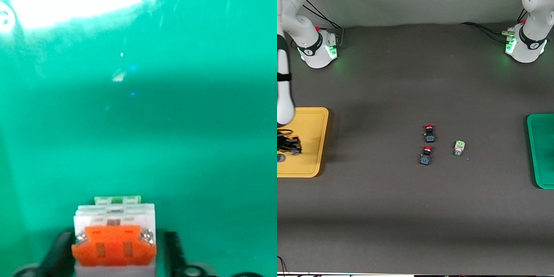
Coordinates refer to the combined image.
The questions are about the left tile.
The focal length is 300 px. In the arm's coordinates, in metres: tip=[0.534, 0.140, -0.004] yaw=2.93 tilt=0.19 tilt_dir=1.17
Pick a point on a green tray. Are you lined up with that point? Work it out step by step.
Green tray: pixel (237, 113)
Going straight down, the gripper lands at: (118, 261)
Error right in the picture ≈ 0.057 m
Error up in the picture ≈ 0.081 m
Picture right, in the arm's axes = (cos(yaw), sin(yaw)) = (cos(2.93), sin(2.93)) = (-0.978, 0.210)
Picture up, in the arm's axes = (-sin(yaw), cos(yaw)) = (-0.210, -0.978)
Move = error right × picture right + error up × picture up = 0.057 × (-0.978, 0.210) + 0.081 × (-0.210, -0.978) = (-0.073, -0.067) m
Goal = tip + move = (0.534, 0.140) + (-0.073, -0.067) = (0.461, 0.073) m
Distance to move = √((-0.073)² + (-0.067)²) = 0.099 m
Lined up (within 0.02 m)? 0.099 ≥ 0.02, so no
